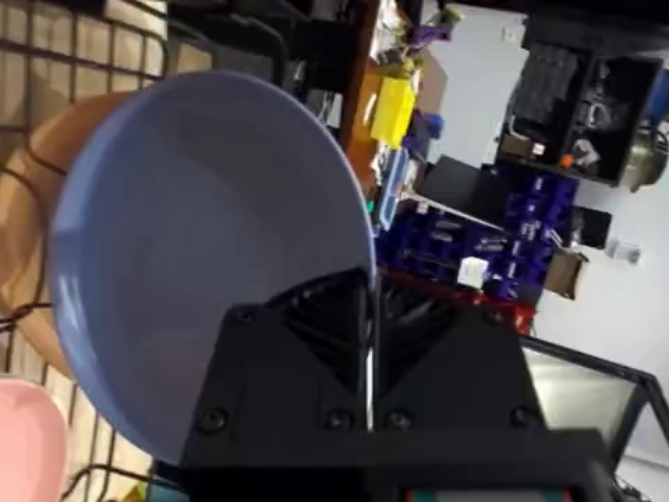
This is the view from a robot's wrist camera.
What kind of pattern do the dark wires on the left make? A grid
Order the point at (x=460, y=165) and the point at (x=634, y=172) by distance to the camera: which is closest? The point at (x=460, y=165).
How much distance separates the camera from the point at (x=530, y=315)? Roughly 389 cm.
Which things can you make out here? Plates, a wire rack, a black gripper, blue storage bins, a monitor-like screen, a yellow object
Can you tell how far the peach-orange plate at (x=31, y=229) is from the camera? Roughly 28 cm.
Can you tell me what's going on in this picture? A black gripper holds a bluish-purple plate by its rim near a wire rack, with a cluttered workshop in the background.
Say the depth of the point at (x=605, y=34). Roughly 307 cm.
